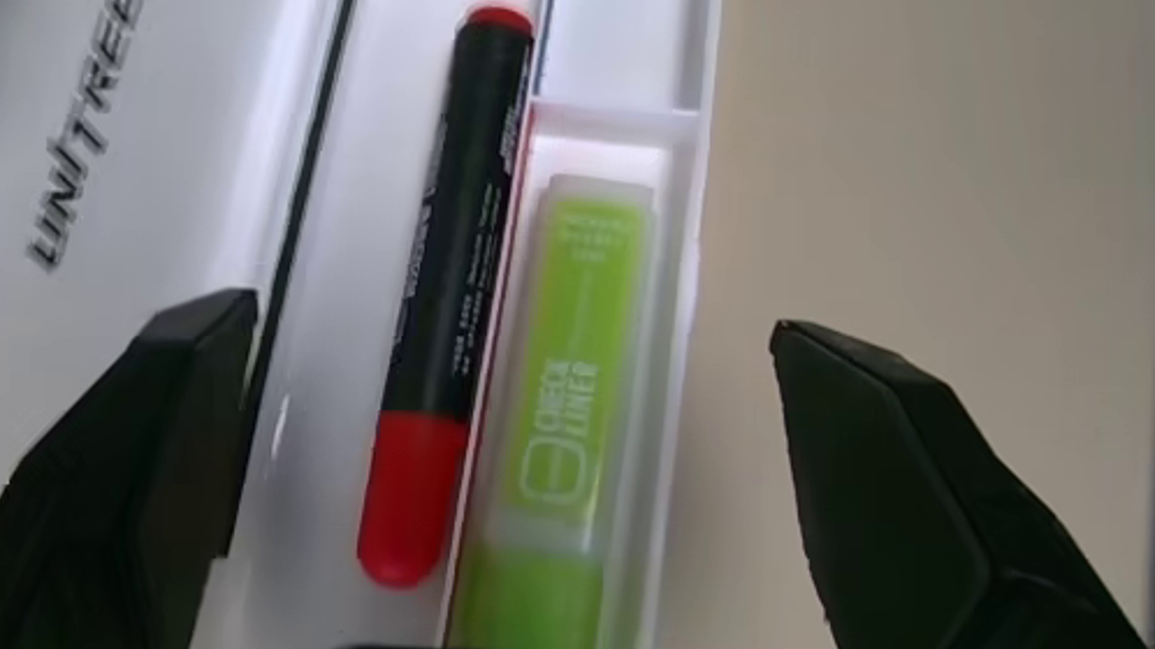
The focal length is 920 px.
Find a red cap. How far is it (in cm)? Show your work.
Location: (413, 499)
Endpoints: (395, 588), (426, 412)
Size in the image = √((426 − 395)² + (588 − 412)²) = 179 px
Real size ≈ 3.4 cm
Depth = focal length × real size ÷ size in the image = 920 × 3.4 ÷ 179 = 17.5 cm
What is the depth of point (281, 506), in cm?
18.9
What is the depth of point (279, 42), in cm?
20.6
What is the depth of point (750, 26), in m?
0.214
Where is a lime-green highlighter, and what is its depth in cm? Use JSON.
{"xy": [571, 416], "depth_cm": 17.9}
